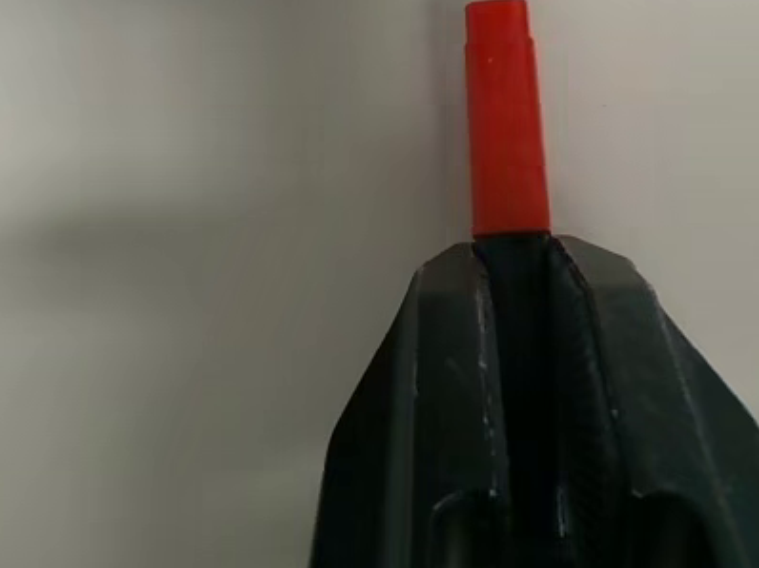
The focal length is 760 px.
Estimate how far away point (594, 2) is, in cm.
11.6
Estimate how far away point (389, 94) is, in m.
0.113
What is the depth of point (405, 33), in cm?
11.7
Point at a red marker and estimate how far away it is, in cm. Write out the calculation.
Position in the image: (504, 121)
Endpoints: (467, 117), (541, 114)
Apparent size = √((541 − 467)² + (117 − 114)²) = 74 px
Actual size ≈ 1.0 cm
Distance from the camera = focal length × actual size ÷ apparent size = 760 × 1.0 ÷ 74 = 10.3 cm
